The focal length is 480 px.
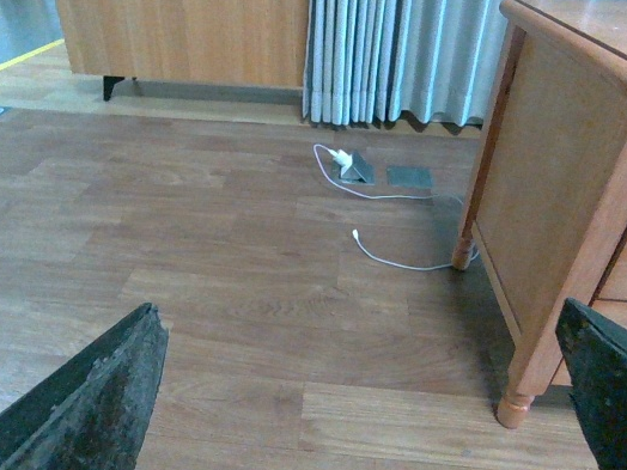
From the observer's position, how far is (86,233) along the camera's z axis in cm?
104.6

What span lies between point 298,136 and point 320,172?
249mm

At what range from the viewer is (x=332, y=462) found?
64.1 cm

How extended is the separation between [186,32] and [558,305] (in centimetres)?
146.3

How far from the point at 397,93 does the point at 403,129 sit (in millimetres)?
127

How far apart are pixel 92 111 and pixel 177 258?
0.912 meters

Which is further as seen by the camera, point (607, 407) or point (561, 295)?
point (561, 295)

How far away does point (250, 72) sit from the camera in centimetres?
164.0

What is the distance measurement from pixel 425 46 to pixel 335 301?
0.970 meters

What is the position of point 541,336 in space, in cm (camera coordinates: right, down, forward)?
(27.4, 12.2, 57.6)

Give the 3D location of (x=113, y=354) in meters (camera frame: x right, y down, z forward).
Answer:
(-0.033, 0.020, 0.079)

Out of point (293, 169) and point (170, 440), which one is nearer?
point (170, 440)

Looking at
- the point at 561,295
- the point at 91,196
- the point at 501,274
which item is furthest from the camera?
the point at 91,196

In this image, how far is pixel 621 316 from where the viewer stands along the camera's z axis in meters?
0.537

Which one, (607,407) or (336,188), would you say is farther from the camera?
(336,188)

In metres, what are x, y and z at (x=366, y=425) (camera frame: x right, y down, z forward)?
(0.076, 0.273, 0.690)

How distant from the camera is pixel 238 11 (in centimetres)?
152.4

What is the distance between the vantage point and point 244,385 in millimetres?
740

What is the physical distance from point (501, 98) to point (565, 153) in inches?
10.62

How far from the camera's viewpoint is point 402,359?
79.8cm

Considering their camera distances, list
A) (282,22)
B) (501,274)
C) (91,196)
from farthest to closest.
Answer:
(282,22)
(91,196)
(501,274)

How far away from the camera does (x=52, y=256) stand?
982mm

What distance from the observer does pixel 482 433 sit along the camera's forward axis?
685 mm
